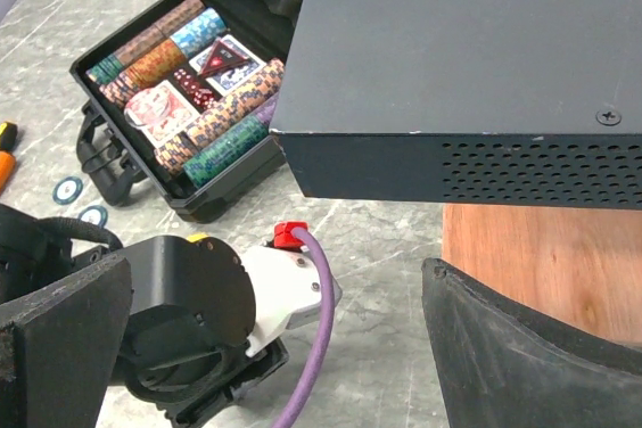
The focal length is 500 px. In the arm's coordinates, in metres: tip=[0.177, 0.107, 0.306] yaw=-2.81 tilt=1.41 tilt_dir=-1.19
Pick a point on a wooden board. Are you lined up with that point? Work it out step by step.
Wooden board: at (633, 274)
Spot straight below the gripper: (387, 412)
Gap right in the image ≈ 0.206 m
Gap up in the image ≈ 0.093 m
Image right, in the arm's axes = (cos(yaw), sin(yaw)) = (cos(-2.81), sin(-2.81)) = (-0.946, -0.326)
Image up, in the arm's axes = (-sin(yaw), cos(yaw)) = (0.326, -0.946)
Move = gap right × image right + gap up × image up = 0.206 × (-0.946, -0.326) + 0.093 × (0.326, -0.946) = (-0.165, -0.155) m
Target = tip + move = (0.177, 0.107) + (-0.165, -0.155) = (0.012, -0.048) m
Length of the move = √((-0.165)² + (-0.155)²) = 0.226 m
Lined up (within 0.02 m)? 0.226 ≥ 0.02, so no
